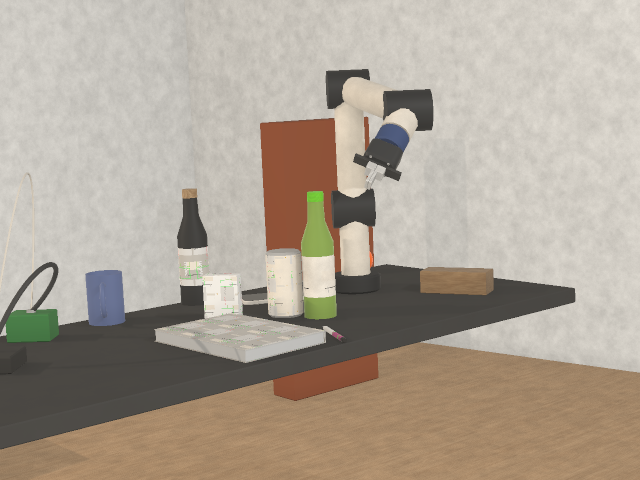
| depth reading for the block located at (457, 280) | 221 centimeters |
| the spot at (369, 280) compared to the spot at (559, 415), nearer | the spot at (369, 280) |
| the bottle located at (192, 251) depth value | 220 centimeters |
